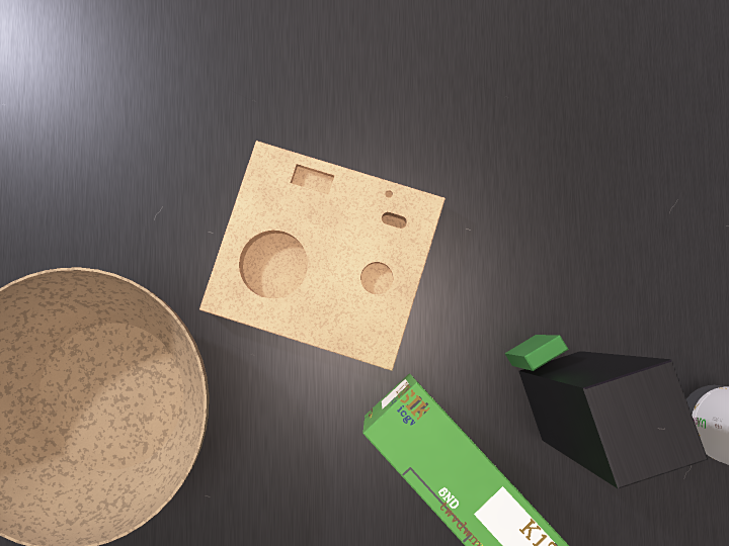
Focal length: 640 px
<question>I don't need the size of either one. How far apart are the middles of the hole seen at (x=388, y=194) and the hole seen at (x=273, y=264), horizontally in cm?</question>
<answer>Approx. 9 centimetres.</answer>
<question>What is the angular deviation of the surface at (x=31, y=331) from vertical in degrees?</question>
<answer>Approx. 34°.</answer>
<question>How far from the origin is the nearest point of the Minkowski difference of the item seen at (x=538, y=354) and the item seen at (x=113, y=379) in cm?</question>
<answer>Approx. 18 centimetres.</answer>
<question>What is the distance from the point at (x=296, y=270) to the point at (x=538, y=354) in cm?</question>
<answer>Approx. 16 centimetres.</answer>
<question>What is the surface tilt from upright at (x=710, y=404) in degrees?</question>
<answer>Approx. 0°.</answer>
